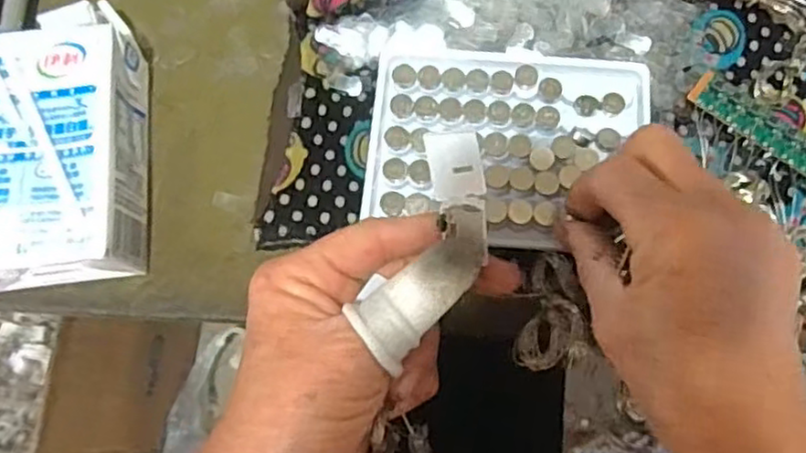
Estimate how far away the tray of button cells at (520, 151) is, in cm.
31.9
